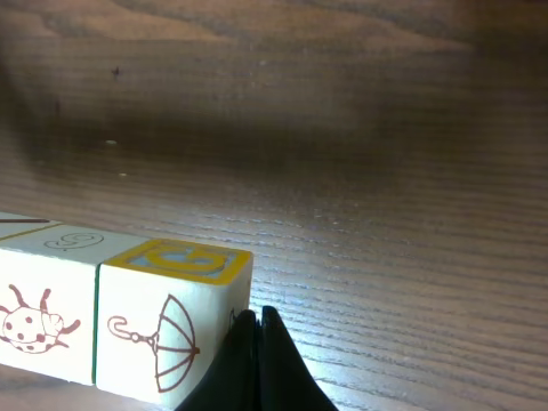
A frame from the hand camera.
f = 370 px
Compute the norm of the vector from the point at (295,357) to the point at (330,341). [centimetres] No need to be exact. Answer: Close to 10 centimetres.
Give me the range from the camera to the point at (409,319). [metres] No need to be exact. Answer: Estimated at 0.16 metres.
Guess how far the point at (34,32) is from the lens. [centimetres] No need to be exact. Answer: Roughly 19 centimetres.
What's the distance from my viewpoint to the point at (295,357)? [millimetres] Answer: Approximately 71 millimetres.
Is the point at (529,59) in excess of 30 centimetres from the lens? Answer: No.
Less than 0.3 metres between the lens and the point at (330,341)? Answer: Yes.
